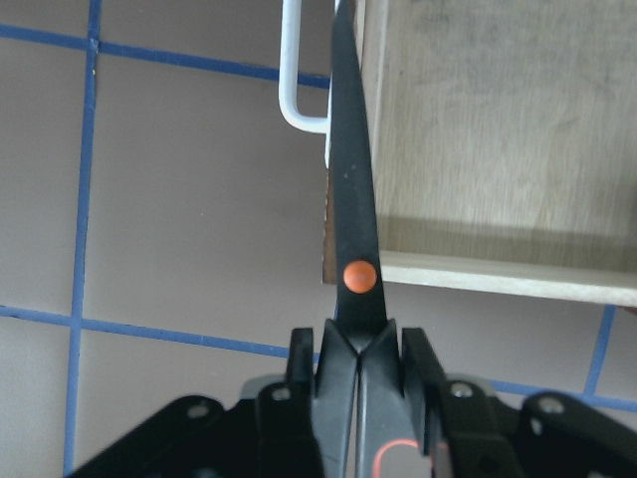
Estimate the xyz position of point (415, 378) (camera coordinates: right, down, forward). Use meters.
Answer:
(0.025, 0.038, 0.123)

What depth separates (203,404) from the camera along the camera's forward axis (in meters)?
0.10

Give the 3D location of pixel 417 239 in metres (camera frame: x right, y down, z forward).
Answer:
(0.061, 0.001, 0.294)

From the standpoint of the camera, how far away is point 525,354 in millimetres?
413

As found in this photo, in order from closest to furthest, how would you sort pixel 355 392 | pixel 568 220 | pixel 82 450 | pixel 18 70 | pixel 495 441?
pixel 495 441, pixel 355 392, pixel 568 220, pixel 18 70, pixel 82 450

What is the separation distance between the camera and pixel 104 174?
1.336ft

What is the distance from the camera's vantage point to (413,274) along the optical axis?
0.822ft

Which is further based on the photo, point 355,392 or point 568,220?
point 568,220

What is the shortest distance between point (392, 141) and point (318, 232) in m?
0.14

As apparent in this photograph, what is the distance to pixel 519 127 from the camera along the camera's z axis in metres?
0.28

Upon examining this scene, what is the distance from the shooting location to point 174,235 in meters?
0.41

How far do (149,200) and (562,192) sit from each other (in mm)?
326

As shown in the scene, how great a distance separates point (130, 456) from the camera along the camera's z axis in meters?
0.09

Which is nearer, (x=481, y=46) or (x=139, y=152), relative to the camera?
(x=481, y=46)

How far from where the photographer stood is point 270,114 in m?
0.40

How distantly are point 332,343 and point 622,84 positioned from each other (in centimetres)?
25.6

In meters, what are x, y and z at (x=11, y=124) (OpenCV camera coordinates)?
(-0.276, -0.100, 0.406)

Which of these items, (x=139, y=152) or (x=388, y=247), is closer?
(x=388, y=247)

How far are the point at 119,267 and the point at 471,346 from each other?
0.32 meters

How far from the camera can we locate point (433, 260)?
275 mm

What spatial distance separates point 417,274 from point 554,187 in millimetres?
111

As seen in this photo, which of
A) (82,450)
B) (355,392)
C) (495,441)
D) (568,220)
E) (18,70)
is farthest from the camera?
(82,450)

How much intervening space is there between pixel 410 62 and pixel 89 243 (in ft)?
1.03
